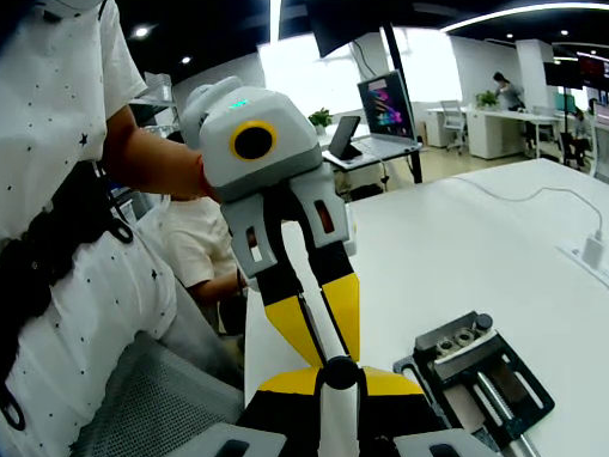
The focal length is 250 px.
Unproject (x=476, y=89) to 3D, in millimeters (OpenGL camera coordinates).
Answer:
(3261, 2874, -3612)

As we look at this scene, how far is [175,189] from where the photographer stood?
11.94 inches

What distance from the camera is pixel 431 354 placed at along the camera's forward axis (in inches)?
8.21

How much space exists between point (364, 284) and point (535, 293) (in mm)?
278

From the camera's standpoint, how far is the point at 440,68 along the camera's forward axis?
3553 millimetres

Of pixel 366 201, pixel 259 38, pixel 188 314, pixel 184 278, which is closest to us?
pixel 188 314

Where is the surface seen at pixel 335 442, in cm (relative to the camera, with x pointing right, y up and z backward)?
(2.4, -21.0, -18.5)

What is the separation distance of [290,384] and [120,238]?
226 mm

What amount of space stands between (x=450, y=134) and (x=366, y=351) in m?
4.306

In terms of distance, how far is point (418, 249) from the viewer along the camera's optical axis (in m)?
0.429

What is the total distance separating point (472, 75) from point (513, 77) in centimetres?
114.2

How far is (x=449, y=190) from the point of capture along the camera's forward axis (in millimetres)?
609

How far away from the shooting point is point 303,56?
11.677 ft

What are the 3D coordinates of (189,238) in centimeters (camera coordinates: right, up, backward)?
(-39.4, -2.9, -80.8)

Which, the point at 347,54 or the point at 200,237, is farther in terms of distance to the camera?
the point at 347,54

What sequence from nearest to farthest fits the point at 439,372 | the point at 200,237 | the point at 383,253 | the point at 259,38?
the point at 439,372 → the point at 383,253 → the point at 200,237 → the point at 259,38

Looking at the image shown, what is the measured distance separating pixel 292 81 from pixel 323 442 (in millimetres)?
4425

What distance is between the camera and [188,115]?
0.143 metres

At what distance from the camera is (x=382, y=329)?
300 mm

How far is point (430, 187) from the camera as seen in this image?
665 mm

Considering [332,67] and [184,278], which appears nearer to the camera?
[184,278]

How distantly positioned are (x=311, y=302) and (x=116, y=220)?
0.985 ft

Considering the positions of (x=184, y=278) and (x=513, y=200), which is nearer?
(x=513, y=200)
